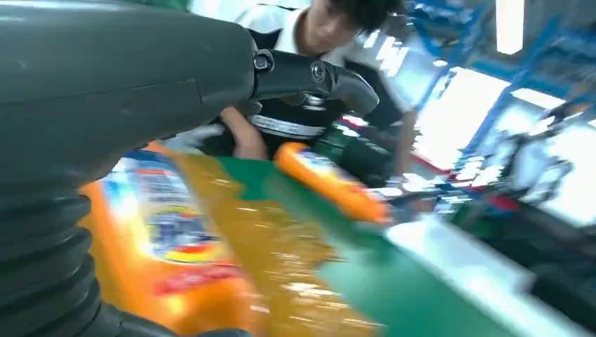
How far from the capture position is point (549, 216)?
1.403 metres

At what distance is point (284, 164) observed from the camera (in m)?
0.696

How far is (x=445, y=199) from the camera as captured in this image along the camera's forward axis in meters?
2.026

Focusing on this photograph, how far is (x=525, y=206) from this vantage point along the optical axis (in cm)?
146.4

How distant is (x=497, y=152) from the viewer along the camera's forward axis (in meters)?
2.111
